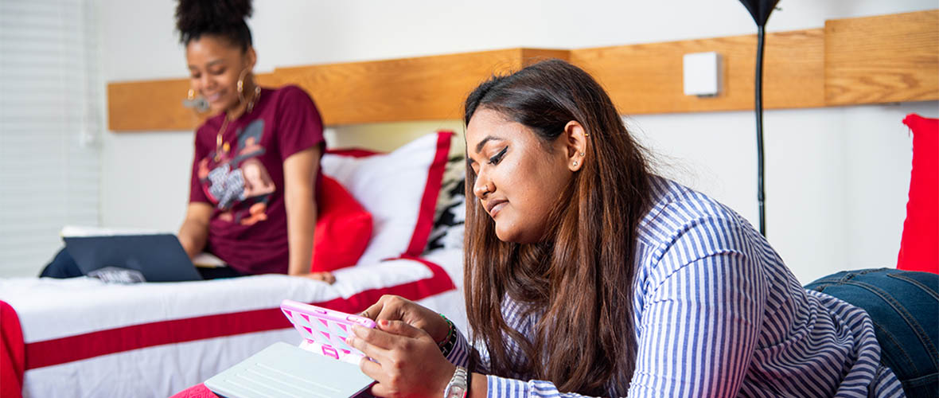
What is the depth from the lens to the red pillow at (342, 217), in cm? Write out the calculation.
Opposite edges: (329, 176), (321, 271)
True size across the view ≈ 25.2 cm
Size in the image = √((329 − 321)² + (271 − 176)²) = 95 px
Focal length ≈ 840 px
Depth = focal length × true size / size in the image = 840 × 25.2 / 95 = 222.8 cm
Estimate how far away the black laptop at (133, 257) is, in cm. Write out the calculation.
Opposite edges: (71, 257), (190, 258)
True size across the view ≈ 28.3 cm
Size in the image = √((190 − 71)² + (258 − 257)²) = 119 px
Depth = focal length × true size / size in the image = 840 × 28.3 / 119 = 199.8 cm
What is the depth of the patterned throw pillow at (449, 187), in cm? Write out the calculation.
Opposite edges: (456, 133), (428, 252)
True size across the view ≈ 34.5 cm
Size in the image = √((456 − 428)² + (252 − 133)²) = 122 px
Depth = focal length × true size / size in the image = 840 × 34.5 / 122 = 237.5 cm
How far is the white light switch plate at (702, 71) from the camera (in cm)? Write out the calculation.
Opposite edges: (702, 52), (702, 97)
True size across the view ≈ 11.0 cm
Size in the image = 97 − 52 = 45 px
Depth = focal length × true size / size in the image = 840 × 11.0 / 45 = 205.3 cm
